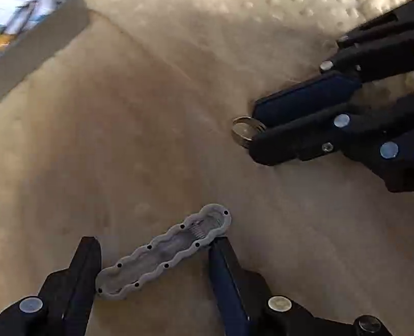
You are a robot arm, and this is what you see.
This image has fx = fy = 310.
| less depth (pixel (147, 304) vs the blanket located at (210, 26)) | pixel (147, 304) |
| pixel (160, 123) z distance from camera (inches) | 6.5 |
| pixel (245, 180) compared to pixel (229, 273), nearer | pixel (229, 273) |
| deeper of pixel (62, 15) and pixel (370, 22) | pixel (62, 15) |
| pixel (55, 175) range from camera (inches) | 5.9 |
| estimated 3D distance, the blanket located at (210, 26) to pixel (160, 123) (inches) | 3.8 |
